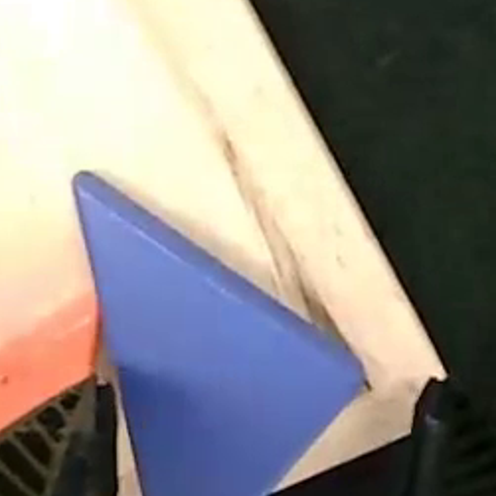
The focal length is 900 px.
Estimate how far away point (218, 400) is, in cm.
13.3
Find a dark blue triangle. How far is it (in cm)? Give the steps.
Location: (210, 374)
Edges: (121, 389), (330, 338)
Size in the image = √((330 - 121)² + (389 - 338)²) = 215 px
Real size ≈ 3.2 cm
Depth = focal length · real size / size in the image = 900 · 3.2 / 215 = 13.4 cm
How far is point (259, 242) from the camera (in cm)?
13.0
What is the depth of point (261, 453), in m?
0.14
